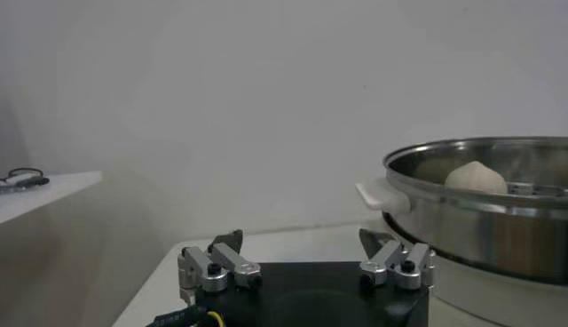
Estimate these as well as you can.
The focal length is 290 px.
(1) At what distance from the camera does the surface at column 549, row 252 appear in cm? Answer in JSON.
Solution: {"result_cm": 22.4}
(2) Which is closer: the surface at column 144, row 252, the surface at column 458, row 280? Answer in JSON.
Solution: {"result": "surface at column 458, row 280"}
(3) Distance of the surface at column 537, row 235 from the lens in cm? Answer in JSON.
Solution: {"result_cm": 22.6}
(4) the depth at the surface at column 514, row 292 in cm? Answer in JSON.
Solution: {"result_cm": 24.4}
(5) How far is the surface at column 144, row 252 located from the surface at column 514, row 292 in cm? Answer in JSON.
Solution: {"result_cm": 73.7}
(6) So how far away from us is the surface at column 389, row 139 in this picture in cm? Answer in JSON.
Solution: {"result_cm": 67.5}
(7) Under 40 cm from the camera, the surface at column 439, row 49? Answer in JSON.
Solution: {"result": false}
